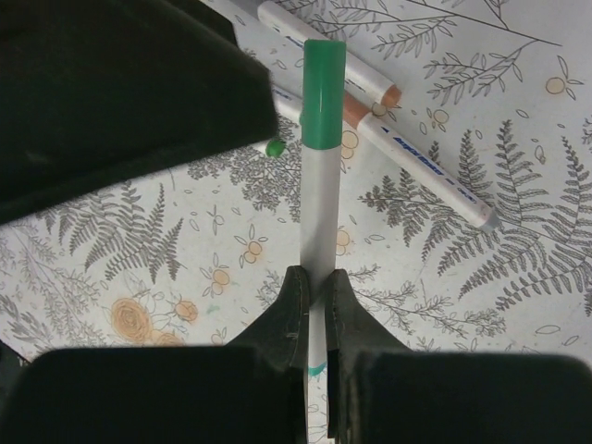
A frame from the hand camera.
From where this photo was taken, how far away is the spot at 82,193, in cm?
6 centimetres.
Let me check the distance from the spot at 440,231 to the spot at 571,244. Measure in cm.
7 centimetres.
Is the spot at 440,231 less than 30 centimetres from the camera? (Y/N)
Y.
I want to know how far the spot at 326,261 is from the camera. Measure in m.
0.14 metres.
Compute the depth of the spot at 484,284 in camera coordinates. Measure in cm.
22 centimetres.
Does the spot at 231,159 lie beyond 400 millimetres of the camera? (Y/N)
N.
